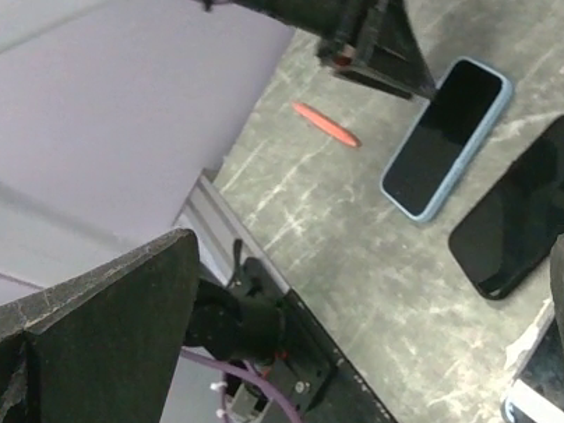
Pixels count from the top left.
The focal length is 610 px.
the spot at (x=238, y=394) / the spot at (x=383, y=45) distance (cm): 39.6
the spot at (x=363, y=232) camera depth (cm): 60.4
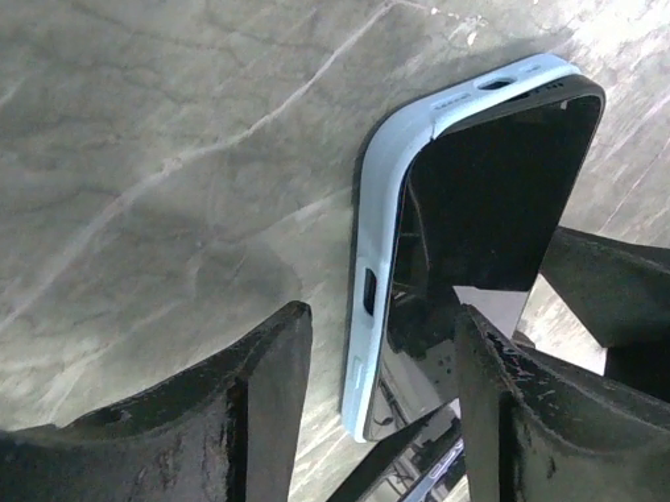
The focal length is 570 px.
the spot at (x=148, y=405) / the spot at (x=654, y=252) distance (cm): 19.3
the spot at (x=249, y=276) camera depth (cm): 13.9
